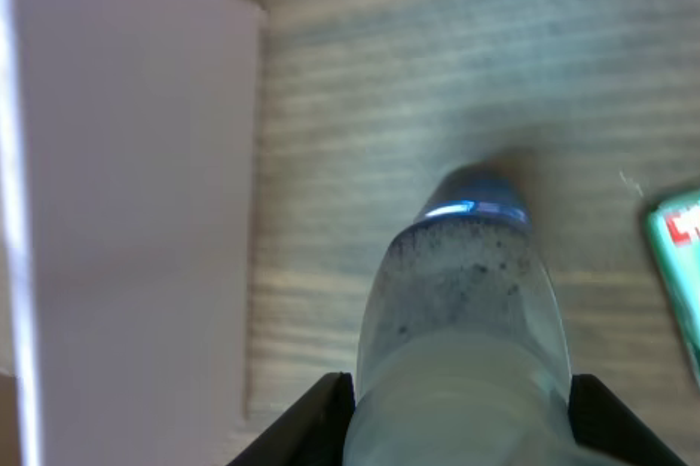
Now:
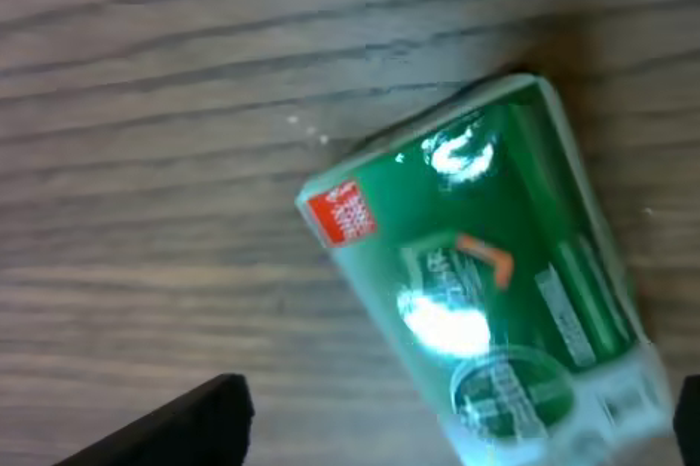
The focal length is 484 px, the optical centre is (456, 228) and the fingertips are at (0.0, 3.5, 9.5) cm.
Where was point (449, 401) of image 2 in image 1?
out of view
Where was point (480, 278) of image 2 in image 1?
out of view
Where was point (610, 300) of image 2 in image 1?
out of view
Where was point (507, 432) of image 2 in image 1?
out of view
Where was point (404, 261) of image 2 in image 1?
out of view
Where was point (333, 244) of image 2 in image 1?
[676, 244]
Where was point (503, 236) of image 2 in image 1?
out of view
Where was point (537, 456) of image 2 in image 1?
out of view
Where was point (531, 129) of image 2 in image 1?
out of view
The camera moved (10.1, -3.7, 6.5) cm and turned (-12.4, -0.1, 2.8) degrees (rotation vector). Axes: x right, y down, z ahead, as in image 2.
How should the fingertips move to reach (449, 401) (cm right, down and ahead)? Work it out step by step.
Match in image 1: out of view, so can't triangulate
Depth by eye ≈ 11.0 cm
Right of the camera = (x − centre x) × depth / focal length = (449 − 456) × 11.0 / 484 = -0.2 cm
Down from the camera = (y − centre y) × depth / focal length = (401 − 228) × 11.0 / 484 = 3.9 cm
Offset = (right, down, depth) − fingertips = (-0.2, 3.9, 11.0) − (0.0, 3.5, 9.5) = (-0.2, 0.4, 1.5) cm
Would closing now pinch that exact spot? maybe
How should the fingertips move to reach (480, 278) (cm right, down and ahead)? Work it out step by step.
Match in image 1: out of view, so can't triangulate
Depth by eye ≈ 9.5 cm
Right of the camera = (x − centre x) × depth / focal length = (480 − 456) × 9.5 / 484 = 0.5 cm
Down from the camera = (y − centre y) × depth / focal length = (278 − 228) × 9.5 / 484 = 1.0 cm
Offset = (right, down, depth) − fingertips = (0.5, 1.0, 9.5) − (0.0, 3.5, 9.5) = (0.5, -2.5, 0.0) cm
Would closing now pinch that exact spot? no
